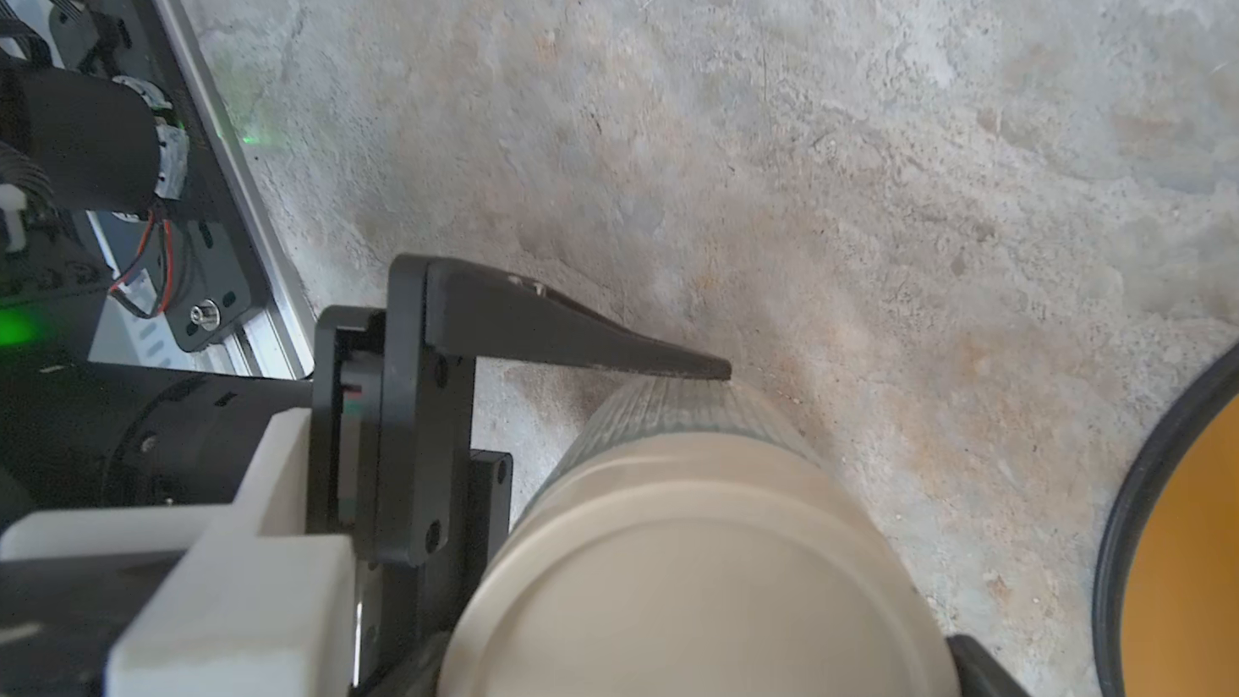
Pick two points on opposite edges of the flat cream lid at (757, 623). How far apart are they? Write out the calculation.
Physical size: about 7.1 cm
Edge pixels: (461, 623), (933, 623)
Size in pixels = 933 - 461 = 472 px
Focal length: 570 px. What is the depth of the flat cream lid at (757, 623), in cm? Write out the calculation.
Distance = focal length * physical size / size in pixels = 570 * 7.1 / 472 = 8.6 cm
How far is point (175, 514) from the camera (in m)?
0.093
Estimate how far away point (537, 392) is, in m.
0.265
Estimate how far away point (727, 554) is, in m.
0.086
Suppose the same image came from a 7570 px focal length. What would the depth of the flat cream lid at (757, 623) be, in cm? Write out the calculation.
Distance = focal length * physical size / size in pixels = 7570 * 7.1 / 472 = 113.9 cm
